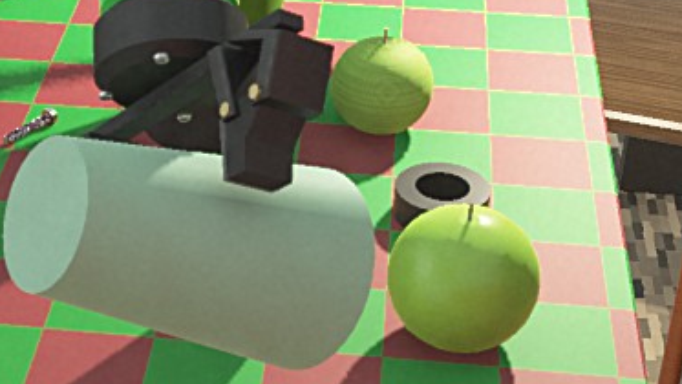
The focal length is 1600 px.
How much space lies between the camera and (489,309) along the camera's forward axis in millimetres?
800

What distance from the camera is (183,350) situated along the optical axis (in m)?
0.828

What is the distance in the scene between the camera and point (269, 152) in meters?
0.513

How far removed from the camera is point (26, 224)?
0.513 metres

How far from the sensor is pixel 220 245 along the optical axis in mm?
514
